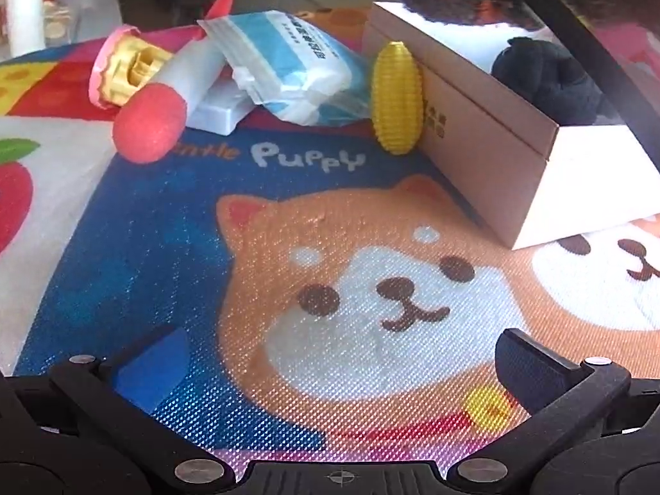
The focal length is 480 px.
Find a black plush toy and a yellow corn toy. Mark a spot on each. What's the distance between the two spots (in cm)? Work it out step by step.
Black plush toy: at (550, 79), depth ≈ 28.1 cm
Yellow corn toy: at (399, 100), depth ≈ 26.5 cm
Gap across the image ≈ 10.5 cm
Depth gap = 28.1 - 26.5 = 1.6 cm
Distance = sqrt(gap across the image^2 + depth gap^2) = sqrt(10.5^2 + 1.6^2) = 10.6 cm
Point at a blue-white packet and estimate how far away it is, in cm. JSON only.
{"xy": [287, 60], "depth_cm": 23.3}
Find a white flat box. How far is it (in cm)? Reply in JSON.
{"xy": [220, 109], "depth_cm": 26.1}
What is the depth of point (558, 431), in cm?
6.8
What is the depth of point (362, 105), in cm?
27.6
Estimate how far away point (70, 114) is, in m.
0.269
